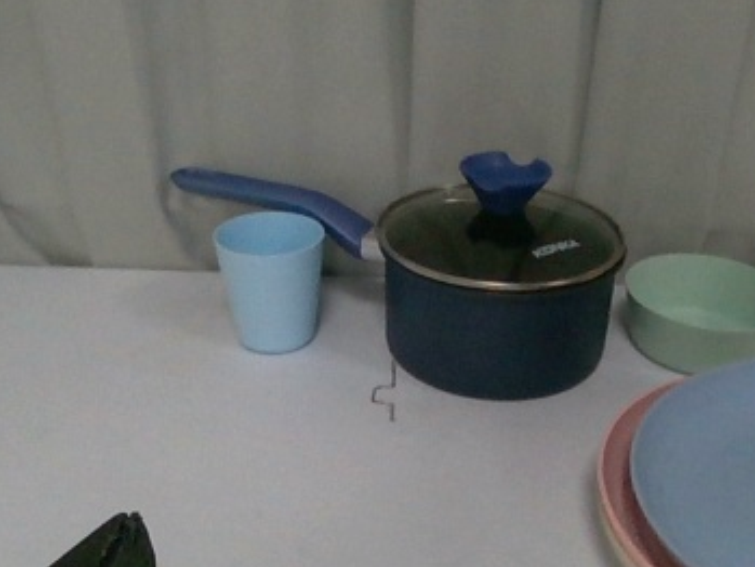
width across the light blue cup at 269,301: 6.4 centimeters
